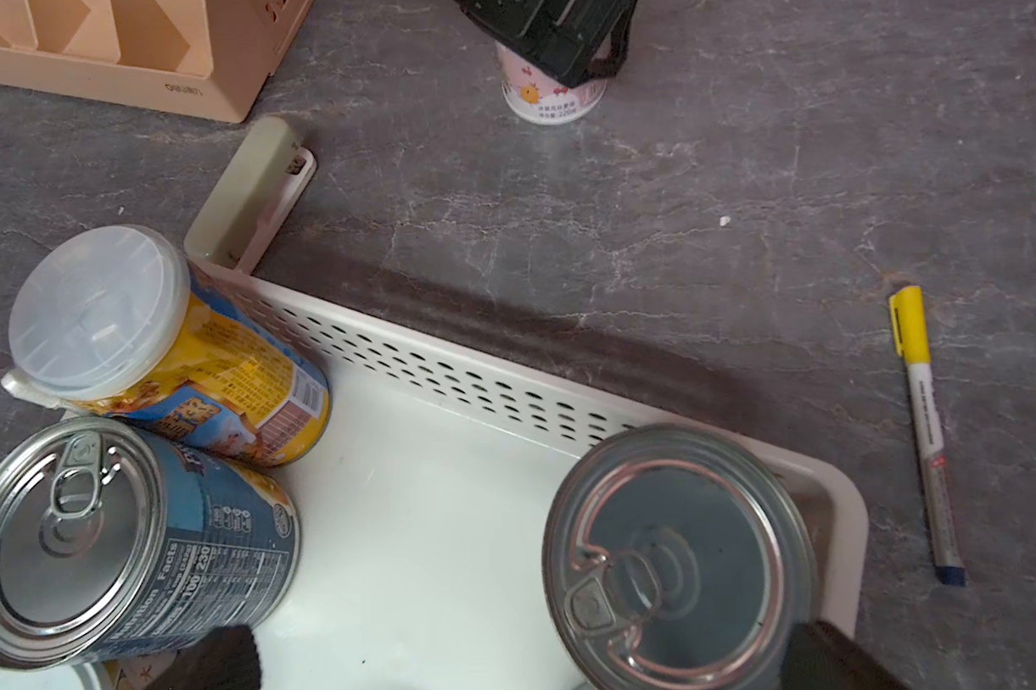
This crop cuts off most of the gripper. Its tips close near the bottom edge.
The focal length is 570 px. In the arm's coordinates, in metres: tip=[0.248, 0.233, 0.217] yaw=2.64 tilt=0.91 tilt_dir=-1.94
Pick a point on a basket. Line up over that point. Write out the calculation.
Basket: pixel (456, 375)
Going straight down, the gripper lands at: (562, 642)
Error right in the image ≈ -0.052 m
Error up in the image ≈ 0.105 m
Image right, in the arm's axes = (cos(yaw), sin(yaw)) = (cos(2.64), sin(2.64)) = (-0.877, 0.481)
Image up, in the arm's axes = (-sin(yaw), cos(yaw)) = (-0.481, -0.877)
Move = error right * image right + error up * image up = -0.052 * (-0.877, 0.481) + 0.105 * (-0.481, -0.877) = (-0.005, -0.117) m
Target = tip + move = (0.248, 0.233) + (-0.005, -0.117) = (0.243, 0.116) m
Length of the move = sqrt((-0.005)^2 + (-0.117)^2) = 0.117 m
Lined up before moving (within 0.02 m)? 0.117 >= 0.02, so no
